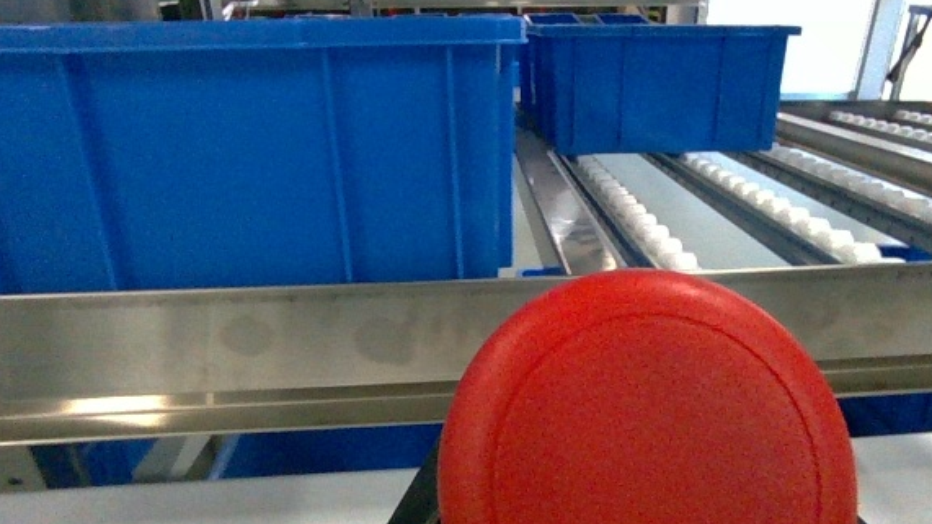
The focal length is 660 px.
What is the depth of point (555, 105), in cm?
85.2
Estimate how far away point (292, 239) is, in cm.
37.9
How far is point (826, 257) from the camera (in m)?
0.577
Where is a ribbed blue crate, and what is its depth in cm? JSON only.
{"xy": [346, 157], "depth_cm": 36.4}
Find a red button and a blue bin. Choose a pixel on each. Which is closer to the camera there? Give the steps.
Red button: at (647, 454), depth ≈ 6.3 cm
Blue bin: at (619, 90), depth ≈ 85.1 cm
Depths: 6.3 < 85.1
Answer: red button
